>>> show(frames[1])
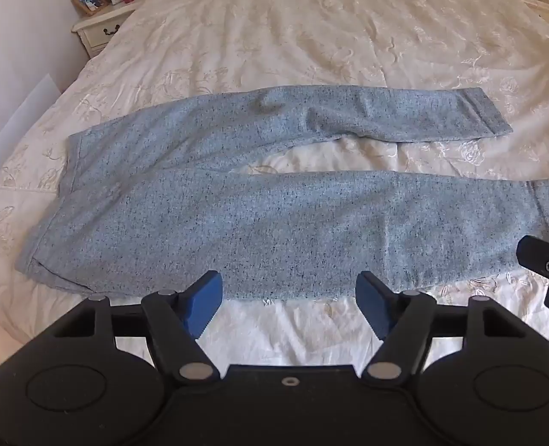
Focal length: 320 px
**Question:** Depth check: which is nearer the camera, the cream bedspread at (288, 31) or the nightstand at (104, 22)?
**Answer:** cream bedspread

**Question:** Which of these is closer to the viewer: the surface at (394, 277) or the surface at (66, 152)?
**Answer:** surface at (394, 277)

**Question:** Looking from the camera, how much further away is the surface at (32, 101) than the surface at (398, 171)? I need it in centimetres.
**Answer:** 78.2

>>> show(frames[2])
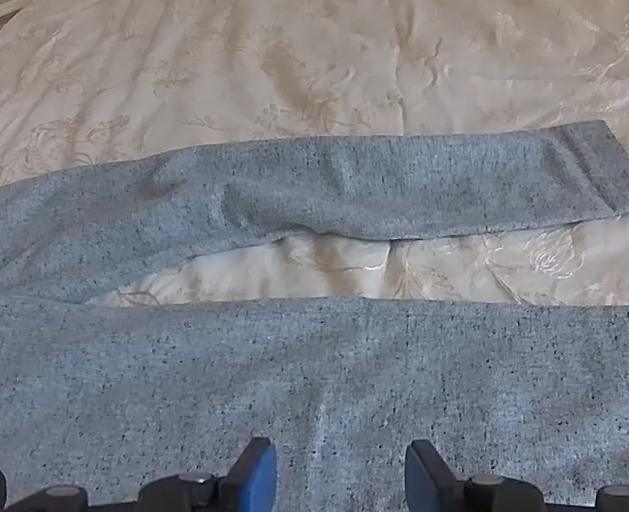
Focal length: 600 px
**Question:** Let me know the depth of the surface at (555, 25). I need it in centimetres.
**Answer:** 78.2

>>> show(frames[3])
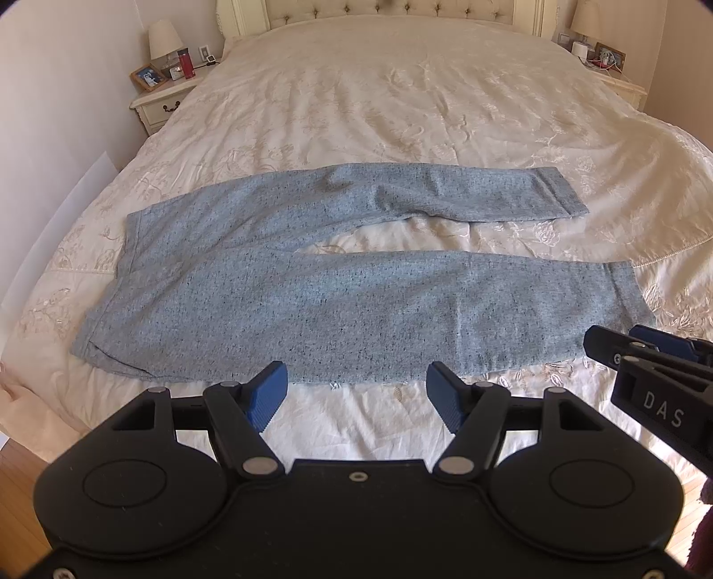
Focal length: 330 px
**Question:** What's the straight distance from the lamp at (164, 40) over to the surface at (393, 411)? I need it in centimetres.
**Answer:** 221.0

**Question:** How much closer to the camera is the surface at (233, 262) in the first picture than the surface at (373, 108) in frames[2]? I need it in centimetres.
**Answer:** 24.9

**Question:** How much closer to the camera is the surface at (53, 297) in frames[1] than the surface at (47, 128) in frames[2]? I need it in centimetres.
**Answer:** 38.3

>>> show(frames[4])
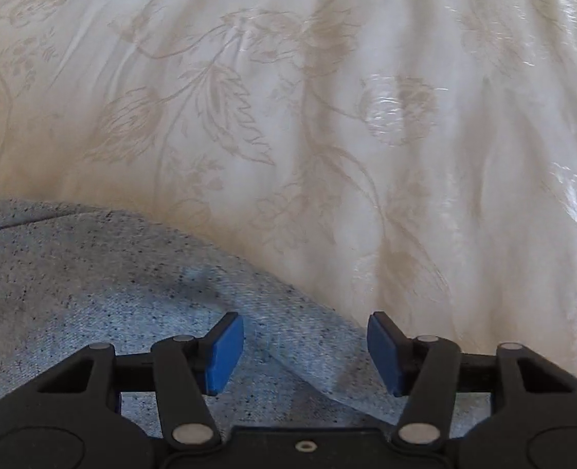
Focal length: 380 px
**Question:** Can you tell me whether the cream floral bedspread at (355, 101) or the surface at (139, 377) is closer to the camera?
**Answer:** surface at (139, 377)

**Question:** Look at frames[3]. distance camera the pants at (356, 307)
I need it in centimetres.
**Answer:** 43.7

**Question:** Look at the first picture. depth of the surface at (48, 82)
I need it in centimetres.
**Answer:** 134.5

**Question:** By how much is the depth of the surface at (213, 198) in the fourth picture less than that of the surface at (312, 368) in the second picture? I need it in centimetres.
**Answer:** 20.8

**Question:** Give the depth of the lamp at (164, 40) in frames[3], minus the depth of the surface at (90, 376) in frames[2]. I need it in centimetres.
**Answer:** 81.0

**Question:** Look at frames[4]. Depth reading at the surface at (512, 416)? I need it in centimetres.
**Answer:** 5.8

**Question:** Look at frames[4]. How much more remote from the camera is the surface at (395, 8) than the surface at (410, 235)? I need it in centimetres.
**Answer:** 5.0

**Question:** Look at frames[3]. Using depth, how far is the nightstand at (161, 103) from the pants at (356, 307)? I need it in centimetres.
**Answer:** 188.6

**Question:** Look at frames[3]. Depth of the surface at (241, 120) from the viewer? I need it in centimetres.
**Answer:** 80.3

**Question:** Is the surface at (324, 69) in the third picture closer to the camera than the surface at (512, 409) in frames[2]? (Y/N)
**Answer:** N

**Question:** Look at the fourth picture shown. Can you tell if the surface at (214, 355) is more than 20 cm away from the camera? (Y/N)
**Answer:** N

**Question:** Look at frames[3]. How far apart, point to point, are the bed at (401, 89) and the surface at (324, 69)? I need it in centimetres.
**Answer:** 35.5

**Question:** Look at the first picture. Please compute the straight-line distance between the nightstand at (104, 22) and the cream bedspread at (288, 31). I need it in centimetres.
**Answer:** 142.3

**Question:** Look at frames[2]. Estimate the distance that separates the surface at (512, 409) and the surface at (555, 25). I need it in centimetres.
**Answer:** 63.5

